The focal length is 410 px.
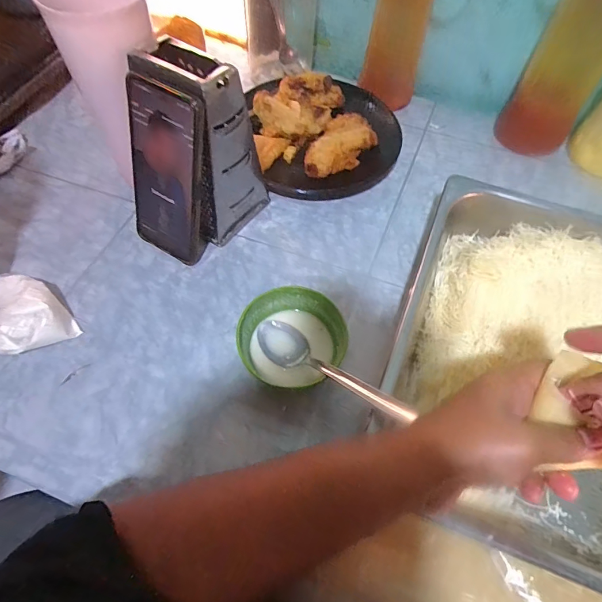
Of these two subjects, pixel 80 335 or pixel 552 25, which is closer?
pixel 80 335

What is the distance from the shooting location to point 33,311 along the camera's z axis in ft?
1.215

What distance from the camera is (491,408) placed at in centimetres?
22.6

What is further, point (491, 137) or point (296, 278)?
point (491, 137)

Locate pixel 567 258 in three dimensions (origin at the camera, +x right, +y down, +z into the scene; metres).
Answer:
(0.244, -0.039, 0.372)

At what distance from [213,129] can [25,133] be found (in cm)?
32.7

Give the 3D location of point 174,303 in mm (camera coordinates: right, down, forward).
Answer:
(-130, 3, 415)

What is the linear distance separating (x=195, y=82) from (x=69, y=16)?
12.1 centimetres

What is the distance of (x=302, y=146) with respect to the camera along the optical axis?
1.671ft

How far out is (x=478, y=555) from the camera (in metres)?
0.284

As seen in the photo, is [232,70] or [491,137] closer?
[232,70]

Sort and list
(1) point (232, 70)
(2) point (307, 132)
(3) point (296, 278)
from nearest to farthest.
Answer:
(1) point (232, 70) → (3) point (296, 278) → (2) point (307, 132)

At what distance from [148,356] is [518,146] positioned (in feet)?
1.697

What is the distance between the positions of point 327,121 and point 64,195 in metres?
0.335

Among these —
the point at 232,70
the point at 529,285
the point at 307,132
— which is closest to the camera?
the point at 232,70

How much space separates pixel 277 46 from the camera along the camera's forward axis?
569mm

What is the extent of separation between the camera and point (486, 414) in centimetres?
22.3

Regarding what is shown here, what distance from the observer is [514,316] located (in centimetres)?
36.2

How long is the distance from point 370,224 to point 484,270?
144 mm

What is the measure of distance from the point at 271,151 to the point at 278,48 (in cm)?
19.6

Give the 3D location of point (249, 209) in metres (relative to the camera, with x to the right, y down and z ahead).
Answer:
(-0.058, -0.103, 0.455)

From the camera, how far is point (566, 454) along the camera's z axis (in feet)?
0.728

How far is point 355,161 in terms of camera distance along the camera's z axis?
48.6 cm
